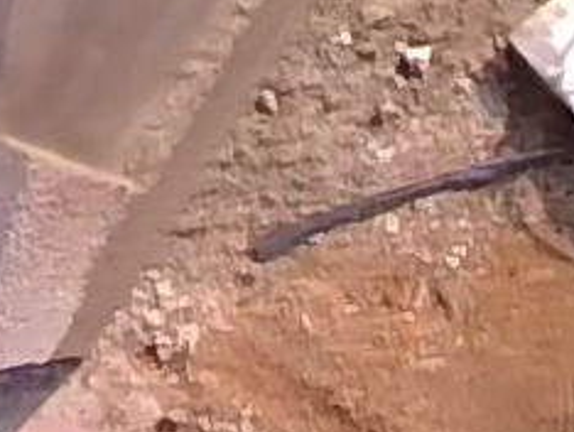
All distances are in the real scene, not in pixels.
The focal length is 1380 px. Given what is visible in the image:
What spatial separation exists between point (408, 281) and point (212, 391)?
0.127 meters

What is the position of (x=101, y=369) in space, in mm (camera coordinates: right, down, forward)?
(-101, 83, 768)

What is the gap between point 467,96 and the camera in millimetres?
799

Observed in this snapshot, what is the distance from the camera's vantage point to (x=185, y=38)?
638 millimetres

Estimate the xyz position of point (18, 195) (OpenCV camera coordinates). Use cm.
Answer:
(-8.8, -0.7, 45.5)

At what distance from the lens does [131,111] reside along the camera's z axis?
62.4 centimetres

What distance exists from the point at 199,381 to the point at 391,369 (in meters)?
0.107

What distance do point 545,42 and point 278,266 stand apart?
19.7 centimetres

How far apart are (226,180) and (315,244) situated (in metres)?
0.062

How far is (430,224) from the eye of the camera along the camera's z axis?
79.4 cm

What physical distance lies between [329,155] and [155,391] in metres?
0.163

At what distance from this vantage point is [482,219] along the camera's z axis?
31.22 inches

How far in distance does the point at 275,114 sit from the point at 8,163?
14.55 inches

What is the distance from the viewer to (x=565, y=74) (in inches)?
30.32

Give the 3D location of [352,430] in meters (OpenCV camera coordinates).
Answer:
(0.036, 0.118, 0.778)

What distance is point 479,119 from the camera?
798 mm

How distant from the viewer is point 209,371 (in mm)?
785

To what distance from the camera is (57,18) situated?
447mm
